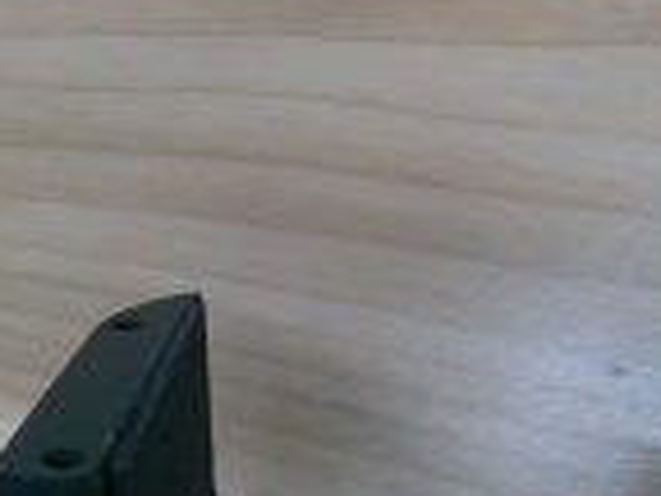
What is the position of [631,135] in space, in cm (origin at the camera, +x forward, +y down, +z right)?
(13.4, -1.5, 4.0)

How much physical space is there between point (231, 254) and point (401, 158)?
2.6 centimetres

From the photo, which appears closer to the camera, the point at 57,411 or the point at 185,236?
the point at 57,411

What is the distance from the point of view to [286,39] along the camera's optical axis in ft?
0.483

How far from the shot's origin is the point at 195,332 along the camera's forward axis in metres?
0.094

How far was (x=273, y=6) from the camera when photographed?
151 millimetres

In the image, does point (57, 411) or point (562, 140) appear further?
point (562, 140)

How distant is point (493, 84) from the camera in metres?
0.140

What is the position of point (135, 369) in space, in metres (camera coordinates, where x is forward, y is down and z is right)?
(0.083, 0.010, -0.016)

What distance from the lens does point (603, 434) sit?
114 mm

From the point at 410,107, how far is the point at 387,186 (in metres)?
0.013

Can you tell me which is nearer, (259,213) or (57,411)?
(57,411)

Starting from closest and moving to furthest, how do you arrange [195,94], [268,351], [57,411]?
[57,411]
[268,351]
[195,94]

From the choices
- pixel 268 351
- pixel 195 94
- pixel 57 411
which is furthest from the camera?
pixel 195 94

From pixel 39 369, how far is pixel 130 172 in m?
0.030

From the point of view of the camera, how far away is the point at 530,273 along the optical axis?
12.5 cm

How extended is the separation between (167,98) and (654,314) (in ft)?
0.238

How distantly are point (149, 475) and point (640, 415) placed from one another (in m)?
0.064

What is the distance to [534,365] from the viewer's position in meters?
0.119

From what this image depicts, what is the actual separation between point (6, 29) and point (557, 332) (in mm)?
93

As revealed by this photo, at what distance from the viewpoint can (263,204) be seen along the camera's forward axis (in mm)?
134

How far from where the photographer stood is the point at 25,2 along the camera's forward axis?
15.6 cm

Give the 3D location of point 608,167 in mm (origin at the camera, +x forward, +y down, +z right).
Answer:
(132, -10, 37)
